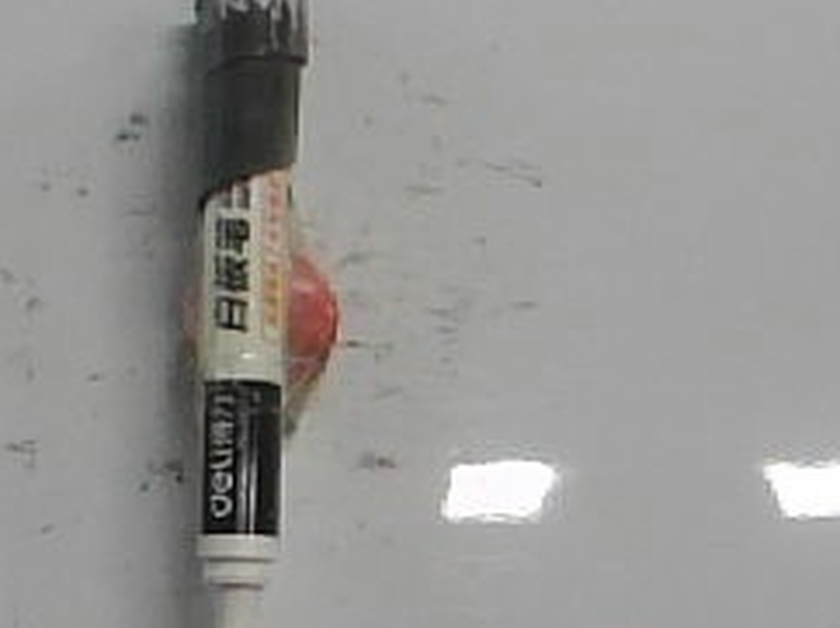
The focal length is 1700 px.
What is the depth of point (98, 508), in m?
0.328
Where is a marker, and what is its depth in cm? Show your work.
Location: (255, 50)
Edges: (198, 328), (284, 327)
Size in pixels = √((284 − 198)² + (328 − 327)²) = 86 px
True size ≈ 1.6 cm
Distance = focal length × true size ÷ size in pixels = 1700 × 1.6 ÷ 86 = 31.6 cm
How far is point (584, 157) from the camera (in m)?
0.332
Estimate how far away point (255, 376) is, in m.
0.302
